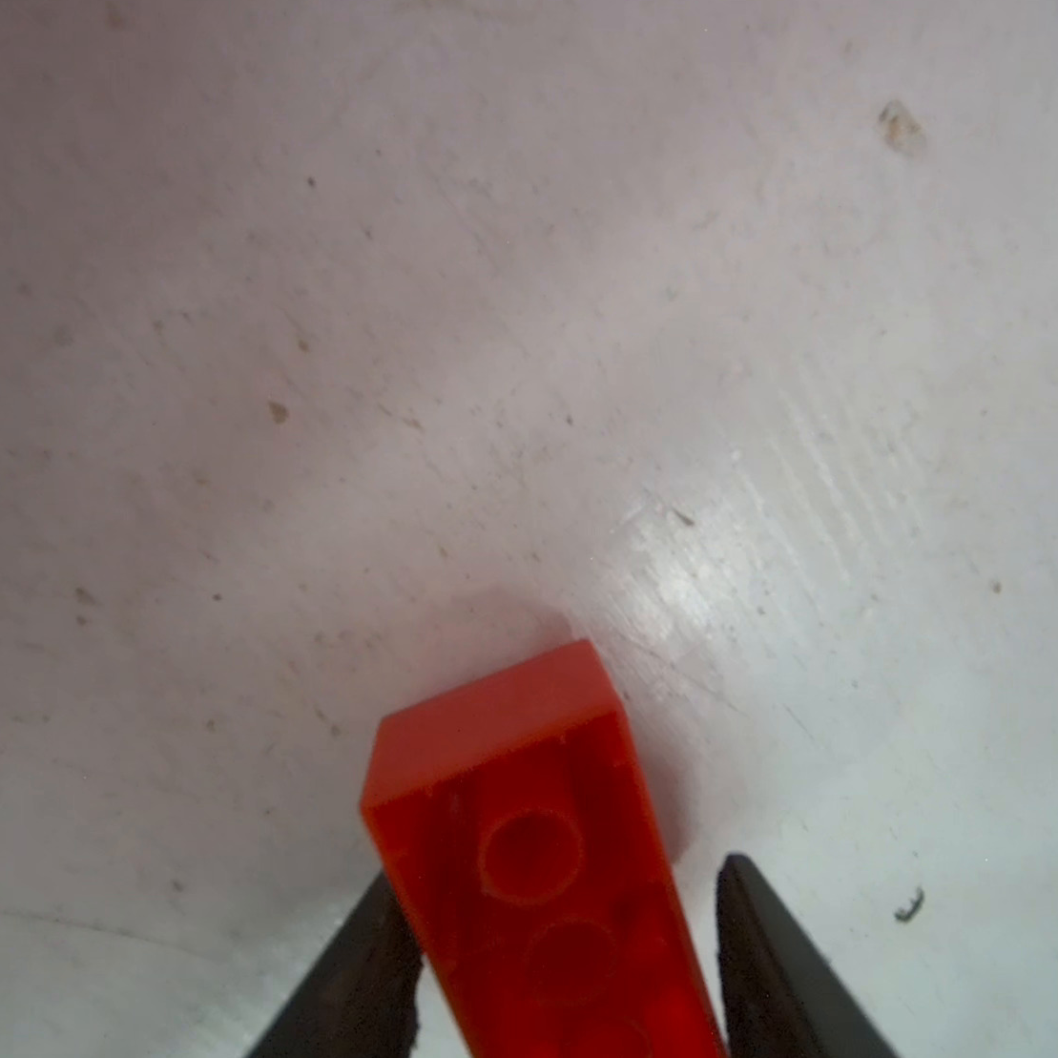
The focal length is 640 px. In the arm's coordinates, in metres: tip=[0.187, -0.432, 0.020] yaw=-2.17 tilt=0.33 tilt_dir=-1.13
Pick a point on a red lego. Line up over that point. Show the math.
Red lego: pixel (508, 807)
Spot straight below the gripper: (561, 905)
Error right in the image ≈ -0.008 m
Error up in the image ≈ 0.024 m
Image right, in the arm's axes = (cos(yaw), sin(yaw)) = (cos(-2.17), sin(-2.17)) = (-0.564, -0.826)
Image up, in the arm's axes = (-sin(yaw), cos(yaw)) = (0.826, -0.564)
Move = error right * image right + error up * image up = -0.008 * (-0.564, -0.826) + 0.024 * (0.826, -0.564) = (0.024, -0.007) m
New position = tip + move = (0.187, -0.432) + (0.024, -0.007) = (0.211, -0.439) m
Distance to move = sqrt(0.024^2 + (-0.007)^2) = 0.025 m
Already lined up (within 0.02 m)? 0.025 >= 0.02, so no
